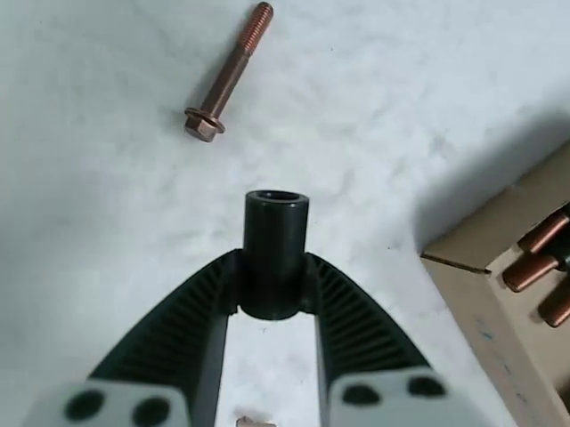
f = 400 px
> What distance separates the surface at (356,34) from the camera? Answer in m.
0.226
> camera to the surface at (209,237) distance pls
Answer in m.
0.212
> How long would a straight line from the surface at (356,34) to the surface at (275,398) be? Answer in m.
0.205
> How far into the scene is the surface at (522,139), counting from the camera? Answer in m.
0.245
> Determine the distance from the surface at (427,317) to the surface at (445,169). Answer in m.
0.086
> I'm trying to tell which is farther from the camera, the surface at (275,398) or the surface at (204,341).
surface at (275,398)
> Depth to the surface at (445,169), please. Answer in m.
0.235
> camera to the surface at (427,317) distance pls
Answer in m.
0.234
